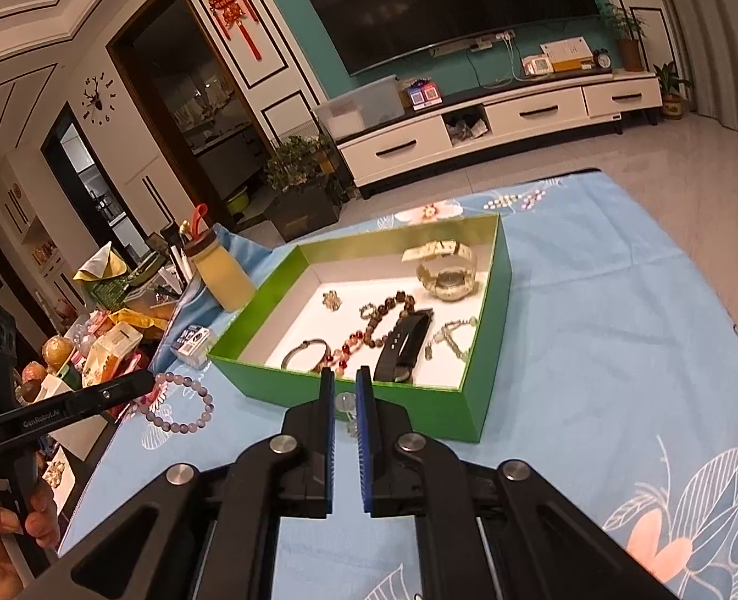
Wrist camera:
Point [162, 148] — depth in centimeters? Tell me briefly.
The range from the camera to point [162, 148] is 216 centimetres.
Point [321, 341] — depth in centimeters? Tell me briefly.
The range from the camera to point [321, 341] is 38 centimetres.
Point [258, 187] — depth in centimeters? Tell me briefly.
The range from the camera to point [258, 187] is 354 centimetres.
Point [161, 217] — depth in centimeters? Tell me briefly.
The range from the camera to point [161, 217] is 260 centimetres.
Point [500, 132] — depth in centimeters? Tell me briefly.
The range from the camera to point [500, 132] is 155 centimetres.
